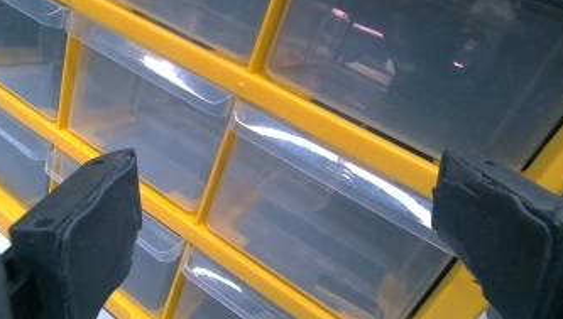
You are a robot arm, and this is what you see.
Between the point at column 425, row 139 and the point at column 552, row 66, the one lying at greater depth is the point at column 425, row 139.
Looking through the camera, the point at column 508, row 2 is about 12.9 cm away.
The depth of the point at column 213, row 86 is 17.8 cm.
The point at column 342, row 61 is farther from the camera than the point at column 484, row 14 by 2.5 cm.
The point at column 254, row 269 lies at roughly 20.3 cm from the camera.
